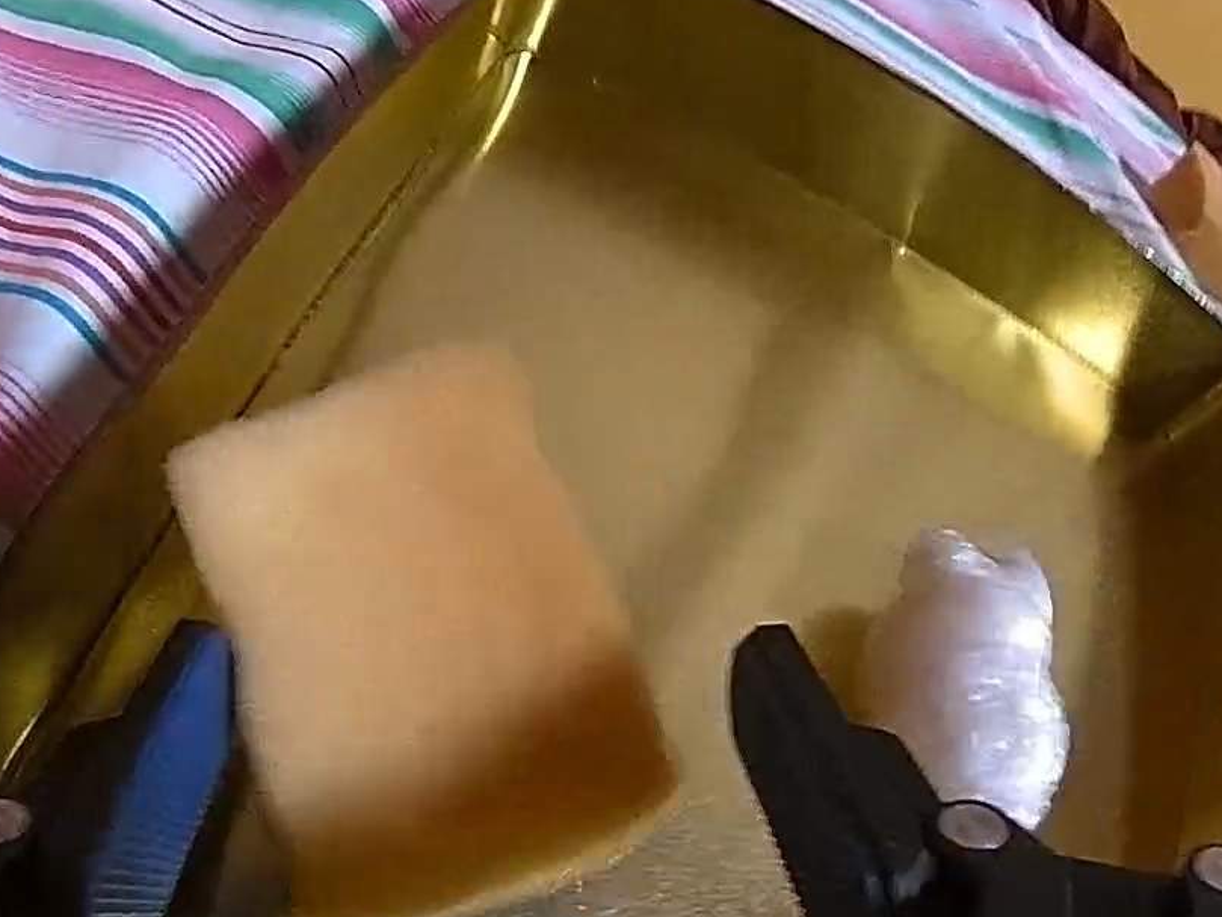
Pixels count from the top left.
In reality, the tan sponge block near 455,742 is 0.05m wide.
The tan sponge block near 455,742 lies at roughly 0.11m from the camera.
